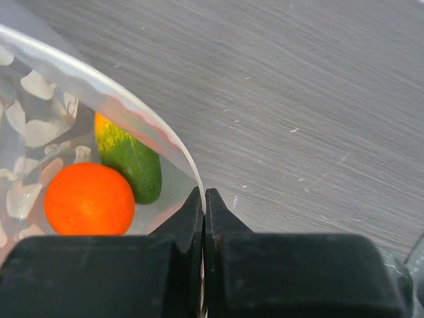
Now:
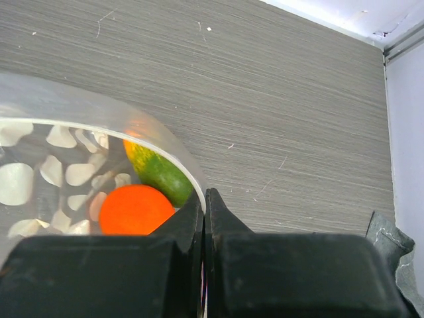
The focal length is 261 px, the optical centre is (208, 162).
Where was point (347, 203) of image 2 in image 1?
[401, 214]
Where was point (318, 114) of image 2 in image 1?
[395, 113]
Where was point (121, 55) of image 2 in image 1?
[201, 12]
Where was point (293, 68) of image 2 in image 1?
[382, 56]
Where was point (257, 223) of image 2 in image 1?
[302, 214]
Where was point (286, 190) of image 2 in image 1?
[340, 187]
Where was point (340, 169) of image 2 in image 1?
[403, 177]
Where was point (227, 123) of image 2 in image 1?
[295, 105]
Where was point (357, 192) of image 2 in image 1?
[415, 205]
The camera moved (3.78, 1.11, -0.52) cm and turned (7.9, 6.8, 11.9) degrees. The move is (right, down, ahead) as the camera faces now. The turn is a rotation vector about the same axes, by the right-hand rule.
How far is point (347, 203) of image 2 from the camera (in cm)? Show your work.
Same point in image 1: (401, 214)
Lens distortion: small
With the camera's turn undone = (401, 214) rotated by (-7.9, -6.8, -11.9) degrees = (371, 210)
Disparity in x = 371 - 347 = 24 px
Pixels from centre = 371 - 208 = 163 px
Depth = (focal length · move right - pixels from centre · move ahead) / disparity = (261 · 3.78 - 163 · (-0.52)) / 24 = (986.58 - (-84.76)) / 24 = 1071.34 / 24 = 44.6 cm
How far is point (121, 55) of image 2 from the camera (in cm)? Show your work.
Same point in image 1: (201, 12)
Lens distortion: small
With the camera's turn undone = (201, 12) rotated by (-7.9, -6.8, -11.9) degrees = (146, 62)
Disparity in x = 146 - 121 = 25 px
Pixels from centre = 146 - 208 = -62 px
Depth = (focal length · move right - pixels from centre · move ahead) / disparity = (261 · 3.78 - (-62) · (-0.52)) / 25 = (986.58 - 32.24) / 25 = 954.34 / 25 = 38.2 cm
